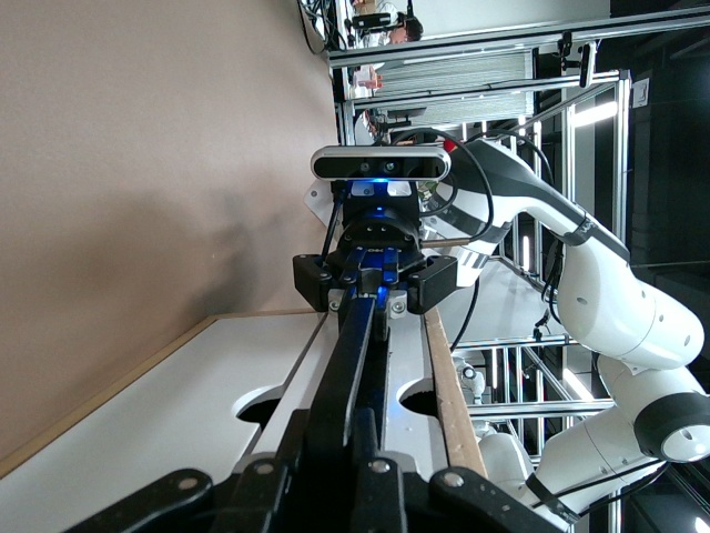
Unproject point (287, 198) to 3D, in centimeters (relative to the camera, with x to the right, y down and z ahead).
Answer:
(-11.9, -12.3, 72.5)

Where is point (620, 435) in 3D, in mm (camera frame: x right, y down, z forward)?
(373, 234, 607)

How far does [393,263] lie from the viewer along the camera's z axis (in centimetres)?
32.3

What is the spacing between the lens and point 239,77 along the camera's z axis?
53.3cm

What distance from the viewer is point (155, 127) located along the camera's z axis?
0.34 m

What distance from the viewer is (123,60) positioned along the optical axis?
30.7 centimetres

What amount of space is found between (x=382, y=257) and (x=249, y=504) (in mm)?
256

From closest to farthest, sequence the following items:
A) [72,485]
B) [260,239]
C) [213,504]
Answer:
[213,504], [72,485], [260,239]

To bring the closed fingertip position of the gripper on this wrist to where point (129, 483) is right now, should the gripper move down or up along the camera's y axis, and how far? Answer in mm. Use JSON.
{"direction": "down", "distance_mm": 26}

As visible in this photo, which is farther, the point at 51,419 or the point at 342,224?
the point at 342,224

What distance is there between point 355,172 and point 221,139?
193mm

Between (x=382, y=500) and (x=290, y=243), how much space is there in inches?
24.93

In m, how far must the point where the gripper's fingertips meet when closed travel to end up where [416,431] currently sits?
0.04

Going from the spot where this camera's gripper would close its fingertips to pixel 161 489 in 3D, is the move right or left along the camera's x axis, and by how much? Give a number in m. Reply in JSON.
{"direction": "left", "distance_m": 0.039}

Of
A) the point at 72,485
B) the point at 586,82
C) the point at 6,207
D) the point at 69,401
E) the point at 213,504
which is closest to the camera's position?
the point at 213,504

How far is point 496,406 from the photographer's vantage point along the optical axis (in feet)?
4.93

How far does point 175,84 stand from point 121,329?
22.4 cm

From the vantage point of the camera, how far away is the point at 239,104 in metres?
0.53

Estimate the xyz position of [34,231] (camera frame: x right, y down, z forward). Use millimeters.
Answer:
(-169, -21, 223)

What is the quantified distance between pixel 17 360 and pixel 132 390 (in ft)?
0.22

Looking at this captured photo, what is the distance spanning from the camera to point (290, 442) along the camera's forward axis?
0.14 metres

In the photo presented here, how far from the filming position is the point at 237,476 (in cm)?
12.5

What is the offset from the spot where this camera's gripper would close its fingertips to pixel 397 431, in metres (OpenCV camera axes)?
(0.027, 0.008, 0.024)

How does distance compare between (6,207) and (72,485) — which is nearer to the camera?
(72,485)

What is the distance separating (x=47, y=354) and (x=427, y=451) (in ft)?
0.66

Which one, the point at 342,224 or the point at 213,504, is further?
the point at 342,224

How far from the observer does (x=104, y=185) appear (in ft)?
0.91
